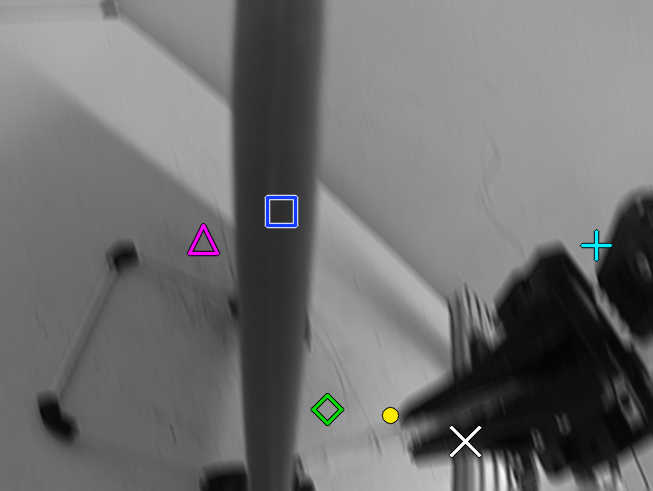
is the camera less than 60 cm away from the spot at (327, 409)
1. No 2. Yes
2.
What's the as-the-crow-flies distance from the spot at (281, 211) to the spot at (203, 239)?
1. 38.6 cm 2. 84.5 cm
1.
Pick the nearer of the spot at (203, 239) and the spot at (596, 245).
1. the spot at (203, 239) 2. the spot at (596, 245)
1.
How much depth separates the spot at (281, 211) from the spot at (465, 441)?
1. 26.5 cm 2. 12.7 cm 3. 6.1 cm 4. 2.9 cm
2.
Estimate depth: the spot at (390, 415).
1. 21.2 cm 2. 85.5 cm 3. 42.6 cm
3.
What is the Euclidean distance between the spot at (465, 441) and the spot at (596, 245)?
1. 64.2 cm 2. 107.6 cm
1.
